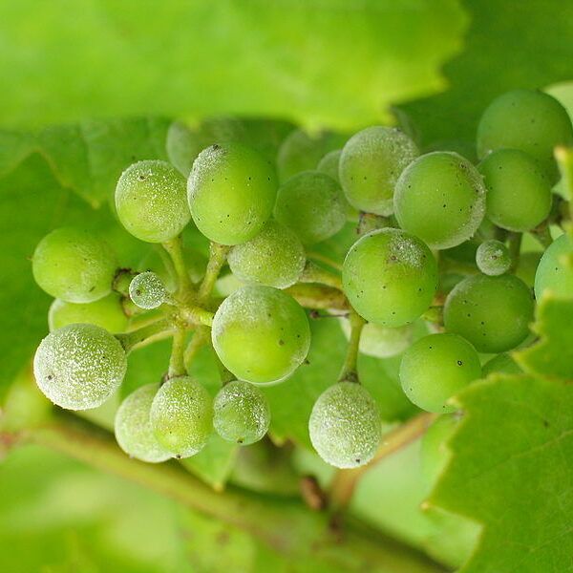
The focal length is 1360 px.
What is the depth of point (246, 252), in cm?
16.7
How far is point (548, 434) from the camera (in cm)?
16.1
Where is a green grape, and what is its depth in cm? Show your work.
Location: (231, 193)
Endpoints: (228, 244), (233, 143)
Apparent size = sqrt((233 - 228)^2 + (244 - 143)^2) = 101 px
True size ≈ 1.2 cm
Depth = focal length * true size / apparent size = 1360 * 1.2 / 101 = 16.2 cm
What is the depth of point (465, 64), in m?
0.23
